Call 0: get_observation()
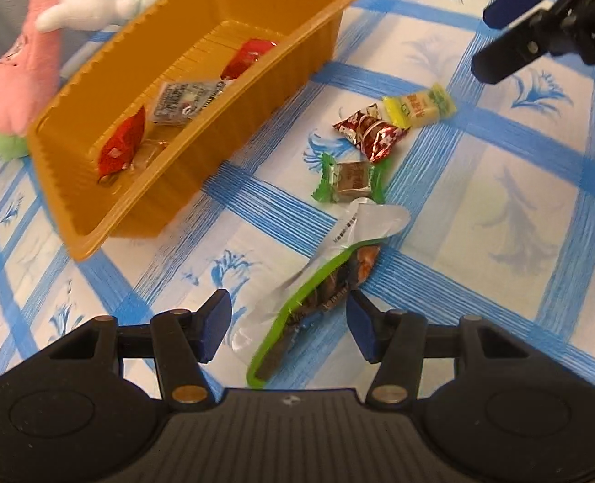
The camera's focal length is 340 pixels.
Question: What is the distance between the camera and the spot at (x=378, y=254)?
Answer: 0.181 m

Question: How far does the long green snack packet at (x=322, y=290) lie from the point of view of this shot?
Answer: 0.156 m

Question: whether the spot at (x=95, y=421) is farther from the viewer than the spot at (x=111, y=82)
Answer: nope

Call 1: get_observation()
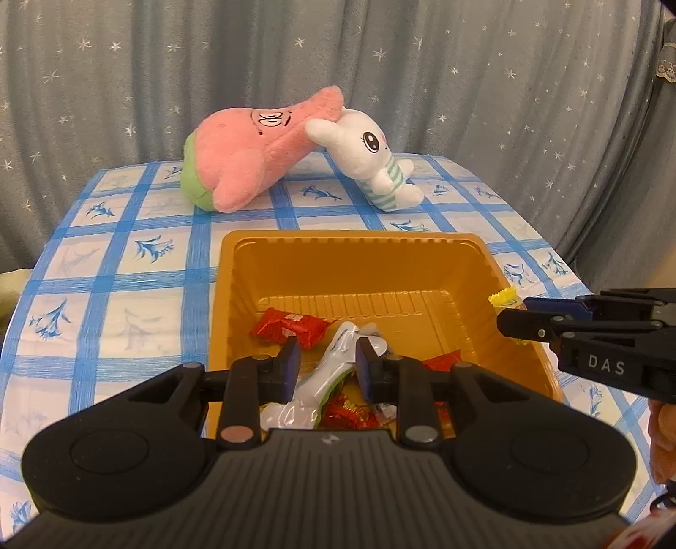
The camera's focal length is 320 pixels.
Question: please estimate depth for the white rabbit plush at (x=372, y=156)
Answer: 0.379 m

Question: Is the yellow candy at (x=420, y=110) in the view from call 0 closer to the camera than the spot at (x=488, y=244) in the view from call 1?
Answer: yep

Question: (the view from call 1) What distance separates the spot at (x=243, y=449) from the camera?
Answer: 0.056 m

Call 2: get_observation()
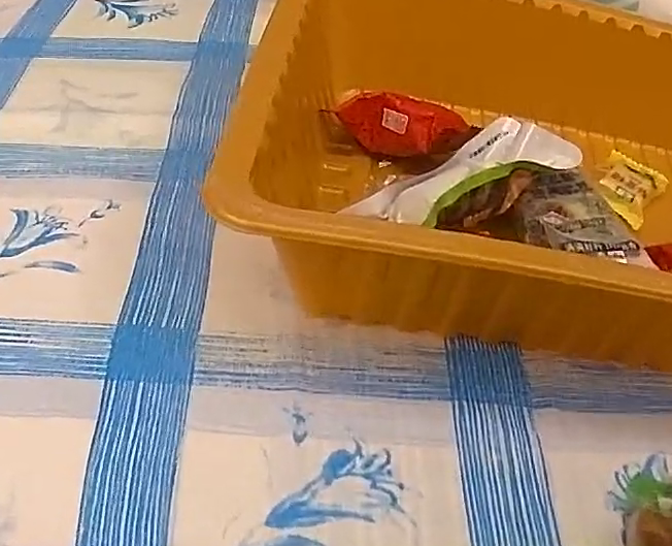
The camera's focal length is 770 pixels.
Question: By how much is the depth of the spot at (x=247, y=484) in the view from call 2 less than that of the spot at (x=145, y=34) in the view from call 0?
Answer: 0.051 m

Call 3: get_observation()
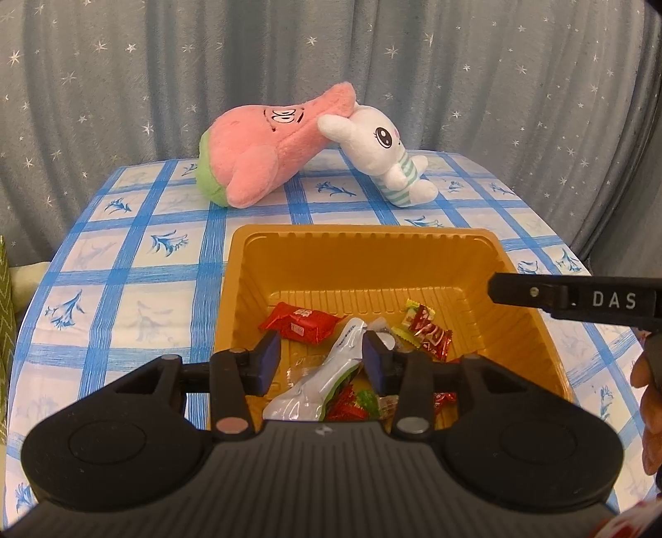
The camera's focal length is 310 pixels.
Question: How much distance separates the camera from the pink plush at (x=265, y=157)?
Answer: 0.351 m

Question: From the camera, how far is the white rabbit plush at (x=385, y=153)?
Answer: 0.368 m

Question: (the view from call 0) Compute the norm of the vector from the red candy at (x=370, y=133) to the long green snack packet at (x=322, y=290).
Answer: 0.101 m

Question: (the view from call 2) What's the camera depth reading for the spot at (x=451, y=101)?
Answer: 0.384 m

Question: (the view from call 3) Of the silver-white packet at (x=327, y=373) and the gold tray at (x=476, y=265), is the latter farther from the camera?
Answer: yep

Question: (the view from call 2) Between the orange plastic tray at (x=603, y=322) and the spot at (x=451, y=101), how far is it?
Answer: 0.174 m

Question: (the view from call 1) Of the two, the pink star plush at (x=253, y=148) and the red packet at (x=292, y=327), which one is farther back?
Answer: the pink star plush

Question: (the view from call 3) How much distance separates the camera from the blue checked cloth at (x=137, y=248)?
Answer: 0.342 m

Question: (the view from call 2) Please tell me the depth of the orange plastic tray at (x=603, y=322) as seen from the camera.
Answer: 0.248 m

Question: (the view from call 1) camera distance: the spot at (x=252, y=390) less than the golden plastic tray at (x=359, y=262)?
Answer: yep

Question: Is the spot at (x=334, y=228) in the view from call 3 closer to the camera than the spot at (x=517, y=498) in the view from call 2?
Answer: nope

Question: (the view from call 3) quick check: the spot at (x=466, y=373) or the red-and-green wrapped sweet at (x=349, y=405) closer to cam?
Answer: the spot at (x=466, y=373)

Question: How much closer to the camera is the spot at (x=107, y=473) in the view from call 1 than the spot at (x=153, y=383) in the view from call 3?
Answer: 0.040 m

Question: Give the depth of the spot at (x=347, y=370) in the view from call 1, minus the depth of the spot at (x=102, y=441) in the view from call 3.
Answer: 0.183 m

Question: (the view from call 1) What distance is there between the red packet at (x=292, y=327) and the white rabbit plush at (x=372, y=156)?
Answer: 0.241 m

